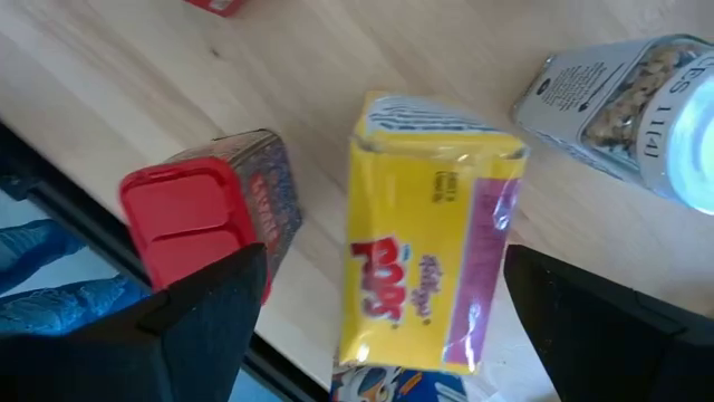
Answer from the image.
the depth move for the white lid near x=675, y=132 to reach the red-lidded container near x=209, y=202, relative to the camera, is farther
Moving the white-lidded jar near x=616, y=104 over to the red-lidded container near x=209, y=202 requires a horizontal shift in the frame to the left.
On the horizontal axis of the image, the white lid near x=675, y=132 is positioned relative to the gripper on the right.
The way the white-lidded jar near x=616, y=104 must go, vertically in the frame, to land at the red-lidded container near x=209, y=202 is down.
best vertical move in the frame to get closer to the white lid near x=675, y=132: up
